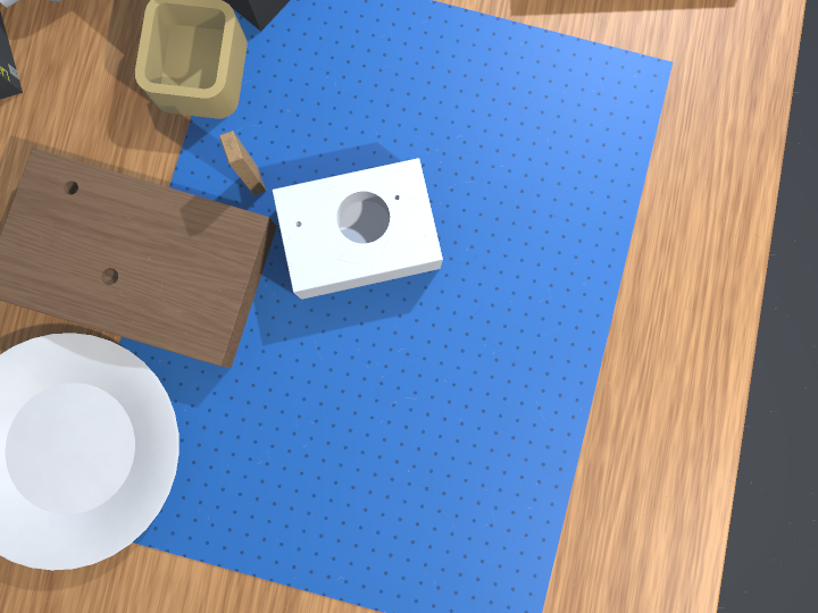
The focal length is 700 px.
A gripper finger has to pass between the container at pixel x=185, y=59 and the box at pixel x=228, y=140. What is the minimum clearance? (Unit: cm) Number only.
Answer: 5.3
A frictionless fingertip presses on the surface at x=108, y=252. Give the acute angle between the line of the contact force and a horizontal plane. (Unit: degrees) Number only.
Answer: 90
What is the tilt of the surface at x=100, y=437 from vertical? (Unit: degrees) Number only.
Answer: 90
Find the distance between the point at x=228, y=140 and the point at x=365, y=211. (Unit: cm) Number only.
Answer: 12.7
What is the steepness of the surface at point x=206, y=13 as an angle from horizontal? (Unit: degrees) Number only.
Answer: 89
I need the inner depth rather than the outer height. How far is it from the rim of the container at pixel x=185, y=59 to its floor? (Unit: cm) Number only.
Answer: 3.6
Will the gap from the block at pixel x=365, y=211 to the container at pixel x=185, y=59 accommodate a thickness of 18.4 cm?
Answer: Nope
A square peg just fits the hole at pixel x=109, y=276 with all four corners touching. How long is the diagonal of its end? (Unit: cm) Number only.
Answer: 1.4
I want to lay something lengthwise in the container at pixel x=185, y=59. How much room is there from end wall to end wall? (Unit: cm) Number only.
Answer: 7.0
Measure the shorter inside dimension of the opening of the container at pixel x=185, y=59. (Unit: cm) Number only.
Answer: 5.9
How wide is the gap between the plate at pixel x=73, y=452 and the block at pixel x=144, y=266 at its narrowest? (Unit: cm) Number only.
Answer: 0.7
